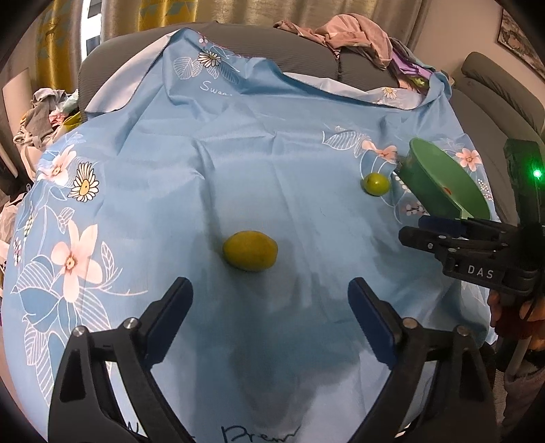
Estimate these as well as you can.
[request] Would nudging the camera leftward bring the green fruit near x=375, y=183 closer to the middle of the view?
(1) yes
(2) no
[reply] (2)
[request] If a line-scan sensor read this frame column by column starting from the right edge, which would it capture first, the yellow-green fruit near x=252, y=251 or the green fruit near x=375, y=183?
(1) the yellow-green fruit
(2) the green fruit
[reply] (2)
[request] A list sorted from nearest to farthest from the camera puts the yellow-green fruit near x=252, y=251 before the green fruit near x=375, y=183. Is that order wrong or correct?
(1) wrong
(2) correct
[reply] (2)
